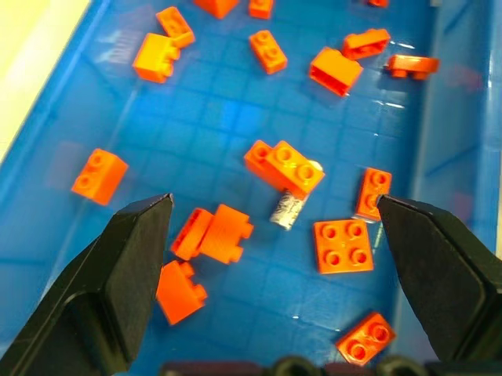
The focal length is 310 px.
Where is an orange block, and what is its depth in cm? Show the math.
Location: (98, 180)
Edge pixels: (88, 197), (112, 154)
Size in the image = √((112 - 88)² + (197 - 154)²) = 49 px
Actual size ≈ 3.0 cm
Distance = focal length · actual size / size in the image = 310 · 3.0 / 49 = 19.0 cm
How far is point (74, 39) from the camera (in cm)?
17.0
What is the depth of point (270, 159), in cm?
17.5
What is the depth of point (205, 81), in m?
0.226
